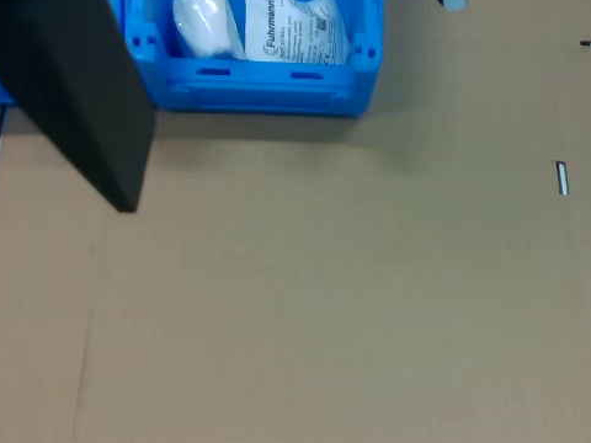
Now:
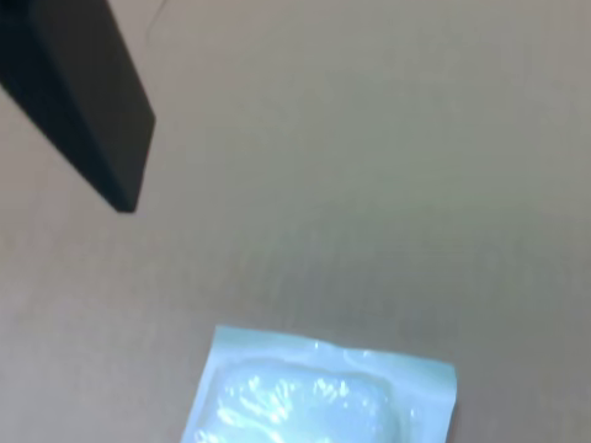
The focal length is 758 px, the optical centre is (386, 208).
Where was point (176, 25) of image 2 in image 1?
[91, 423]
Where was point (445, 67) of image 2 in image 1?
[267, 419]
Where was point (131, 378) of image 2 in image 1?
out of view
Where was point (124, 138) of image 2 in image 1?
on the gripper
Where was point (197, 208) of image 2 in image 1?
out of view
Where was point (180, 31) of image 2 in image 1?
[95, 428]
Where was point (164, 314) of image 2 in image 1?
out of view
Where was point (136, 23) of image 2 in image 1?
[64, 428]
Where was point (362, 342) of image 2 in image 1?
out of view
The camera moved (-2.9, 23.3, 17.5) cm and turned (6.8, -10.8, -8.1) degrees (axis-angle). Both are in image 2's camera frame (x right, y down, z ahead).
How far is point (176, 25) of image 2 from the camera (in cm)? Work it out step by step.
Same point in image 1: (91, 423)
Lens distortion: small
Corrected for the turn = (91, 423) rotated by (-6.8, 10.8, 8.1) degrees = (206, 475)
Parallax in y = 475 − 25 = 450 px
Pixels from centre = 475 − 208 = 267 px
Depth = (focal length × move down − pixels from centre × move ahead) ÷ parallax = (758 × 23.3 − 267 × 17.5) ÷ 450 = (17661.4 − 4672.5) ÷ 450 = 12988.9 ÷ 450 = 28.9 cm
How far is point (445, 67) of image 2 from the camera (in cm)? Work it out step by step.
Same point in image 1: (267, 419)
Lens distortion: small
Corrected for the turn = (267, 419) rotated by (-6.8, 10.8, 8.1) degrees = (373, 506)
Parallax in y = 506 − 67 = 439 px
Pixels from centre = 506 − 208 = 298 px
Depth = (focal length × move down − pixels from centre × move ahead) ÷ parallax = (758 × 23.3 − 298 × 17.5) ÷ 439 = (17661.4 − 5215) ÷ 439 = 12446.4 ÷ 439 = 28.4 cm
